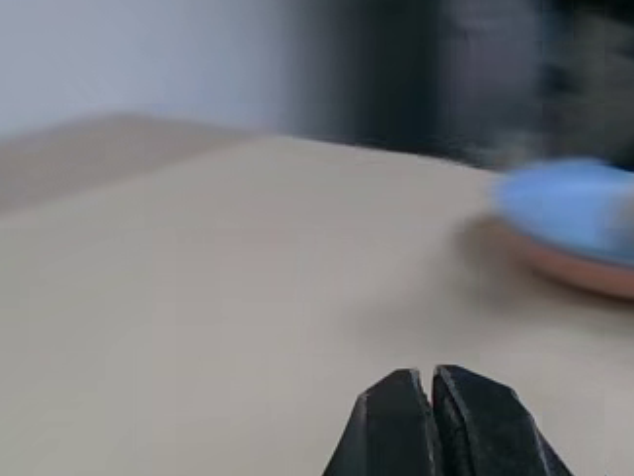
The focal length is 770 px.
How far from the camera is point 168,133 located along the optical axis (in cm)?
80.1

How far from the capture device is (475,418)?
0.07 meters

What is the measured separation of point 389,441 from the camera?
0.07 m

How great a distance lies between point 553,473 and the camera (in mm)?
70

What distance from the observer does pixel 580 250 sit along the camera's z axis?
38.5 cm

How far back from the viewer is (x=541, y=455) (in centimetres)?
7.2

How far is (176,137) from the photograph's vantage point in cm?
78.8

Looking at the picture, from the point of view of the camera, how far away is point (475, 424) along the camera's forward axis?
7.5 cm
